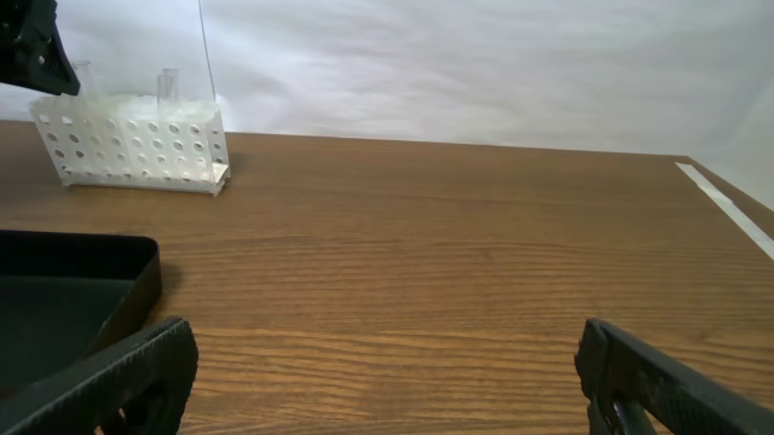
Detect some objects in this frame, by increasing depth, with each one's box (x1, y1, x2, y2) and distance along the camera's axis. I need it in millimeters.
1. black plastic tray: [0, 231, 161, 398], 317 mm
2. white test tube rack: [30, 63, 230, 196], 422 mm

